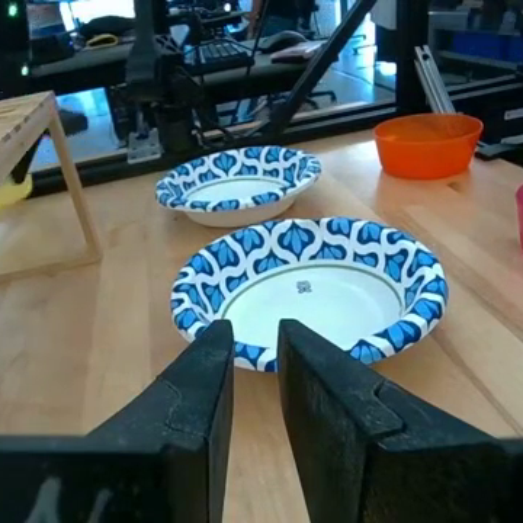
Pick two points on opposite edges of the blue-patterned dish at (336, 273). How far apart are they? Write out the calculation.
Actual size ~ 17.8 cm
Edge pixels: (170, 305), (445, 280)
Size in pixels = sqrt((445 - 170)**2 + (305 - 280)**2) = 276 px
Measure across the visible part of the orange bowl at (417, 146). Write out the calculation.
Actual size ~ 10.2 cm
Edge pixels: (378, 146), (475, 146)
Size in pixels = 475 - 378 = 97 px
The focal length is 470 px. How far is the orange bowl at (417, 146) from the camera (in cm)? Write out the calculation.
Distance from the camera = focal length * actual size / size in pixels = 470 * 10.2 / 97 = 49.4 cm
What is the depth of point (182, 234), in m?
0.511
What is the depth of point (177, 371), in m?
0.078
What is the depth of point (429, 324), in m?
0.261
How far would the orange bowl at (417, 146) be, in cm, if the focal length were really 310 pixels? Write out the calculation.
Distance from the camera = focal length * actual size / size in pixels = 310 * 10.2 / 97 = 32.6 cm
